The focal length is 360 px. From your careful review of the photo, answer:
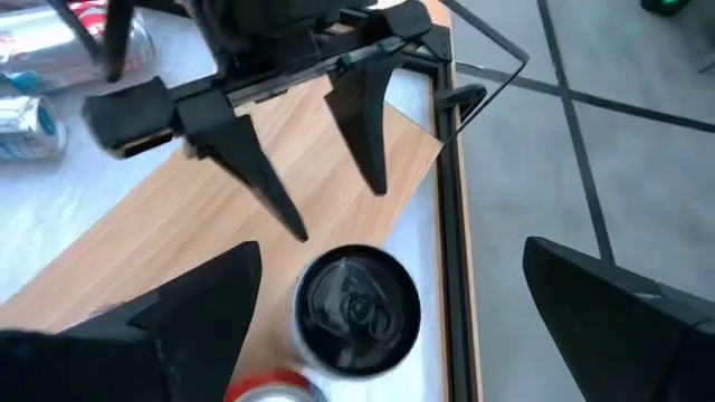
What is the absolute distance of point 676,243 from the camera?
1.637 meters

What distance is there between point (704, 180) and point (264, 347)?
2.451 m

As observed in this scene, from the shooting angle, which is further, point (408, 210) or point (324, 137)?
point (408, 210)

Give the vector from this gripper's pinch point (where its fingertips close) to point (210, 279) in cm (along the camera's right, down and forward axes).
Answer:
(-4.2, -0.2, -3.3)

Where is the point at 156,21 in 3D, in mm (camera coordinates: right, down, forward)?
(-226, -204, 407)

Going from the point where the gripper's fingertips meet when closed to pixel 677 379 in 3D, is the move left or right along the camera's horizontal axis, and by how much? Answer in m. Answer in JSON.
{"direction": "right", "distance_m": 0.046}

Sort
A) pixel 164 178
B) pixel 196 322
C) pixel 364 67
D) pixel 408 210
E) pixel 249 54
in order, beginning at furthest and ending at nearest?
pixel 408 210, pixel 164 178, pixel 364 67, pixel 249 54, pixel 196 322

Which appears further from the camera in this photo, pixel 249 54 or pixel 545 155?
pixel 545 155

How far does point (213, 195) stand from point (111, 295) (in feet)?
0.338

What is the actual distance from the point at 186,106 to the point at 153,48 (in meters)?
0.276

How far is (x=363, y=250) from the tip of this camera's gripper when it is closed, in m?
0.055

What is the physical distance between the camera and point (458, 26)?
1.789 metres

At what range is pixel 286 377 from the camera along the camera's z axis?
172 millimetres

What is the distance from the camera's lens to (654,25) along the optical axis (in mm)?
2288

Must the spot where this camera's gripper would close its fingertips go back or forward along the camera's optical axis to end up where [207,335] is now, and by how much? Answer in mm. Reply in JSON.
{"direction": "back", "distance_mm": 36}

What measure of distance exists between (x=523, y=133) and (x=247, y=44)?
66.31 inches

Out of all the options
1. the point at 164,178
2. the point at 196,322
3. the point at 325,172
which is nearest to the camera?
the point at 196,322

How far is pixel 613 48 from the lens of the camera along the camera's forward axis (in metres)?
2.081

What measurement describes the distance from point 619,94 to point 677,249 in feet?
2.798

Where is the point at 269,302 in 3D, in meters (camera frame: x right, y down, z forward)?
(-0.070, 0.081, 0.291)

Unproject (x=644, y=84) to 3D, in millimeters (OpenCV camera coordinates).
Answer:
(1620, -664, 2025)

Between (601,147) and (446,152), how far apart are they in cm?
170.9

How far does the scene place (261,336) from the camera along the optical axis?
0.921 feet

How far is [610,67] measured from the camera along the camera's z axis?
2001 millimetres

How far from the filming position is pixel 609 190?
1645 millimetres

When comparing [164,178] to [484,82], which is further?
[484,82]

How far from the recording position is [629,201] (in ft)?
5.426
